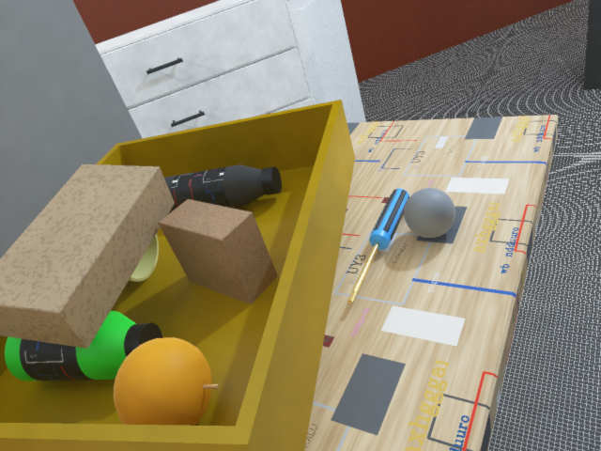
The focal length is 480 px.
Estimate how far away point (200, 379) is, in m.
0.304
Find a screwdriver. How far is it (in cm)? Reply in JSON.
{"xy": [383, 230], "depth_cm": 41.6}
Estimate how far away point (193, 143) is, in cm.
58.9
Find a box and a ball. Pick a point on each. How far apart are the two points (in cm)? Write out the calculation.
Box: at (81, 254), depth ≈ 34.9 cm
Ball: at (429, 212), depth ≈ 39.0 cm
Offset across the image ≈ 26.8 cm
Depth offset = 39.0 - 34.9 = 4.1 cm
Distance = sqrt(offset across the image^2 + depth offset^2) = sqrt(26.8^2 + 4.1^2) = 27.1 cm
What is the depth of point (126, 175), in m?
0.414
